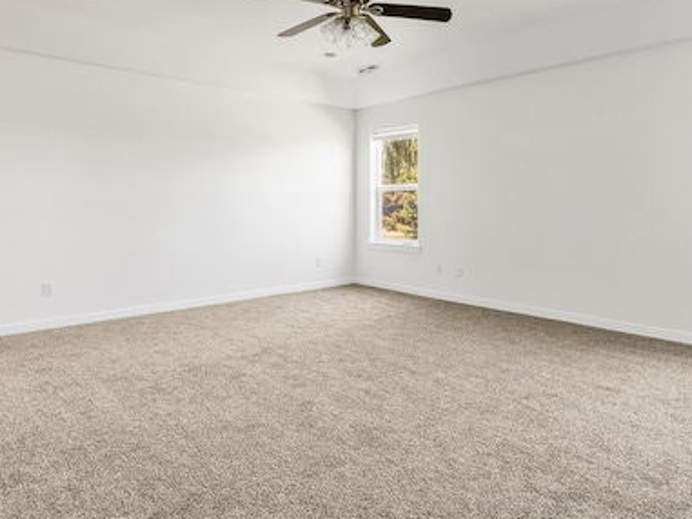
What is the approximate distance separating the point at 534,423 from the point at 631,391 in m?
0.87

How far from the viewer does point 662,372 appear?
3.47m

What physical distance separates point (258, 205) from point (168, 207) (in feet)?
3.56

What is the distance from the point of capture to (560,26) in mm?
4471

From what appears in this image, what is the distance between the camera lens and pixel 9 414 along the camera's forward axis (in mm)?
3065

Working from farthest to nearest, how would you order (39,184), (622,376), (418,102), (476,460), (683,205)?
(418,102)
(39,184)
(683,205)
(622,376)
(476,460)

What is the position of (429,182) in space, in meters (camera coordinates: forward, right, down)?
(6.30, 1.04, -0.96)

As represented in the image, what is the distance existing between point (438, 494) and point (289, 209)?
4.90m

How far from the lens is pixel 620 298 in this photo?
180 inches

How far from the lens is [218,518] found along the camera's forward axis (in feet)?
6.67

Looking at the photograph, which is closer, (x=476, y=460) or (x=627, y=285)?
(x=476, y=460)

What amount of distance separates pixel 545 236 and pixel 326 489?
3.76m

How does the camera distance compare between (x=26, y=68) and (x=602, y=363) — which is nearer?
(x=602, y=363)

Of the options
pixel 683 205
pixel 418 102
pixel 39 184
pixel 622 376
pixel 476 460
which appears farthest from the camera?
pixel 418 102

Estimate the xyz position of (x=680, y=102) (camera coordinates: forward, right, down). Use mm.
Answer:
(4020, 2760, -1294)

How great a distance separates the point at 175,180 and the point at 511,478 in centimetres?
462

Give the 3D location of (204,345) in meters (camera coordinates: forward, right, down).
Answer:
(4.38, -1.11, 0.67)

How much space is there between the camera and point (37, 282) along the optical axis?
4.97m

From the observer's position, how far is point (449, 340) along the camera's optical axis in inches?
174

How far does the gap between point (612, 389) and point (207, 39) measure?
4.74m

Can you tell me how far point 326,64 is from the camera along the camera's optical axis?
240 inches

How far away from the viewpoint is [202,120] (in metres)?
5.82

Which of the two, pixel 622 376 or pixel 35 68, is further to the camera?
pixel 35 68
